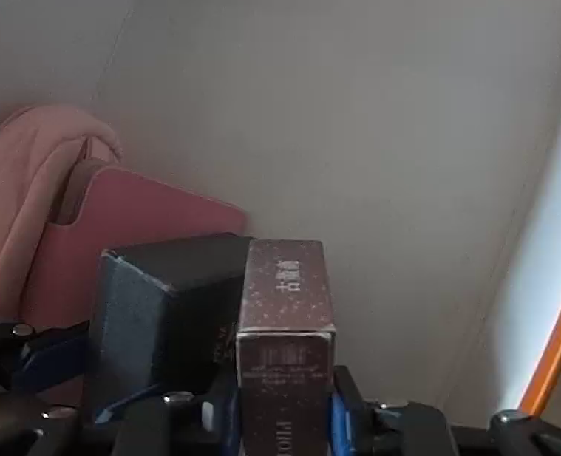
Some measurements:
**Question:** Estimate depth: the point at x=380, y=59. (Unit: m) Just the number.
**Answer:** 0.23

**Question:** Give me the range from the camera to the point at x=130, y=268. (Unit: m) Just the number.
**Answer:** 0.16

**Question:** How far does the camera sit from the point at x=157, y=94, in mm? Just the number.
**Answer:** 258

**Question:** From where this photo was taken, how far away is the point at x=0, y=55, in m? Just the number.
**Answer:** 0.19

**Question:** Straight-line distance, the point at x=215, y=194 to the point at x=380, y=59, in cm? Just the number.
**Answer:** 10

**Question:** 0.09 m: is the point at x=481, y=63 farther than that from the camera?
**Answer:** yes

